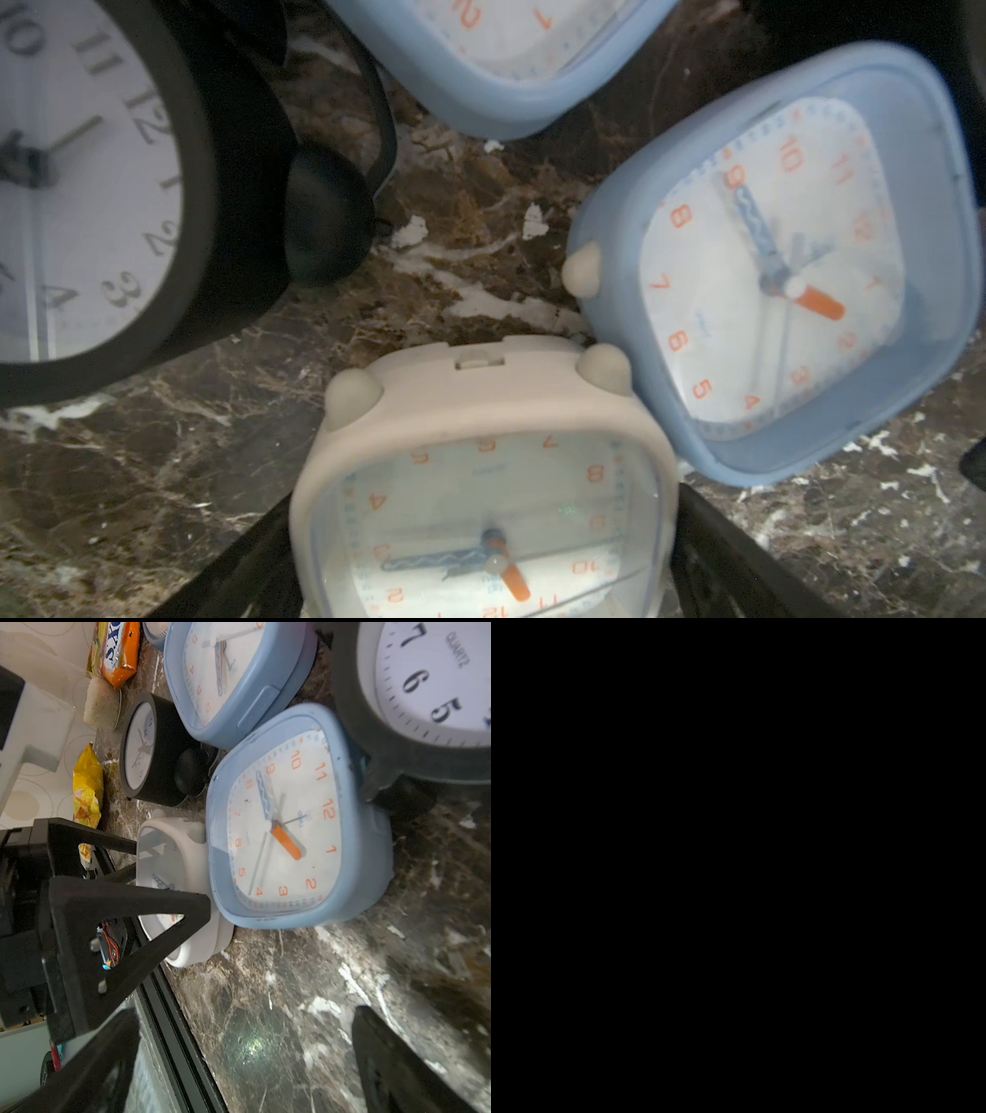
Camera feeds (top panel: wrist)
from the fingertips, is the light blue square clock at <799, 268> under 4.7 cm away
no
